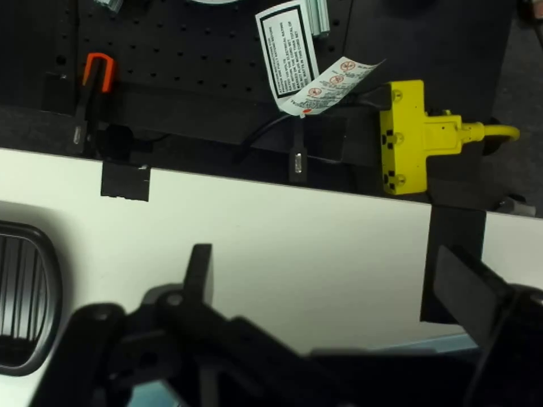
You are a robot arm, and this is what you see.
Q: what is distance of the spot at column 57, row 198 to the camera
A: Somewhere near 41.1 centimetres.
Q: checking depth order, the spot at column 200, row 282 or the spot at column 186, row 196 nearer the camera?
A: The nearer one is the spot at column 200, row 282.
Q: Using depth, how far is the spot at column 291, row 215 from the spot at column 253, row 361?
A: About 32.5 centimetres, straight-line.
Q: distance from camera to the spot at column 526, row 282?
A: Roughly 41.8 centimetres from the viewpoint.
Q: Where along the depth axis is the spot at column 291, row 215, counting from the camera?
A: Close to 40.9 centimetres.
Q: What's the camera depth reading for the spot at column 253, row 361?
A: Approximately 8.5 centimetres.
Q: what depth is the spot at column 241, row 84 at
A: It's roughly 43.2 centimetres from the lens.
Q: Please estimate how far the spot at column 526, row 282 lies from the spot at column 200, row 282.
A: Around 40.0 centimetres.
